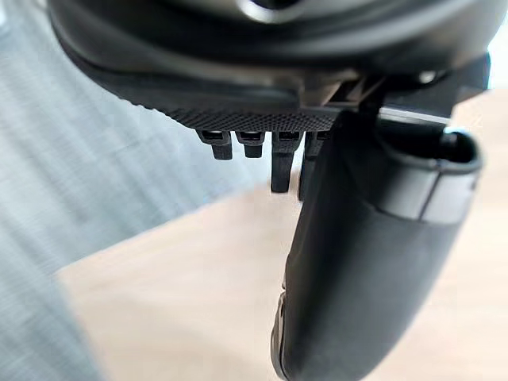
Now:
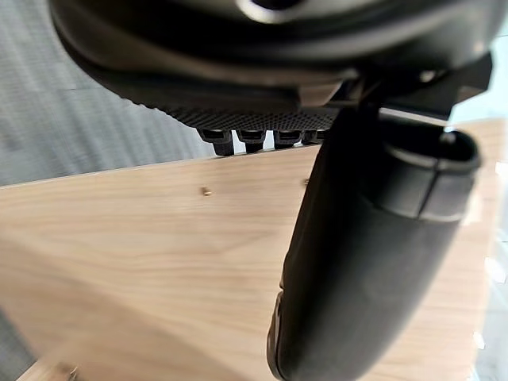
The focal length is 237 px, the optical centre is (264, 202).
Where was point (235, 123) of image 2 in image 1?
on the gripper
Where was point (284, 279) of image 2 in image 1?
on the gripper
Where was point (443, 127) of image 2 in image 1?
on the gripper
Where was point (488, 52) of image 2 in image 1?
on the gripper
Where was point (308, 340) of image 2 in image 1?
on the gripper
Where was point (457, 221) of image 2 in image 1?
on the gripper
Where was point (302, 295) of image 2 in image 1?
on the gripper
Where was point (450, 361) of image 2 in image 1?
out of view
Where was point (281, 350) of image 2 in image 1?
on the gripper
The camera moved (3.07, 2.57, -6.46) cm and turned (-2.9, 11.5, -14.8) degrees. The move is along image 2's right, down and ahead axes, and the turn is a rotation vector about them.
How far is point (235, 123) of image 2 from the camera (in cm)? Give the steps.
Same point in image 1: it moves with the camera, so can't triangulate
Estimated depth ≈ 7.5 cm
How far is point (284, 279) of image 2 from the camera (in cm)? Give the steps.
Same point in image 1: it moves with the camera, so can't triangulate
Estimated depth ≈ 7.8 cm
